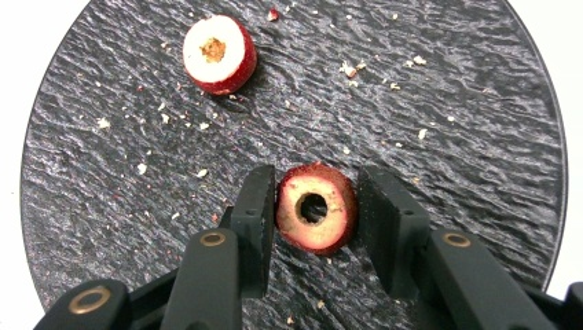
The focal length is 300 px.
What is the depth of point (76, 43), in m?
0.14
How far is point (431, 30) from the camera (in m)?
0.11
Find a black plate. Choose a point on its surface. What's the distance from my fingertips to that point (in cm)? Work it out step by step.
Where the fingertips would meet: pixel (314, 187), depth ≈ 11.2 cm
Black plate: pixel (446, 103), depth ≈ 10.4 cm
Forward = object depth − fingertip depth = 10.4 − 11.2 = -0.8 cm
Right of the fingertips ≈ 4.6 cm
Down from the fingertips ≈ -3.0 cm
Straight-line distance = √(forward² + right² + down²) = √((-0.8)² + 4.6² + (-3.0)²) = 5.5 cm
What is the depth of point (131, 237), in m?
0.13
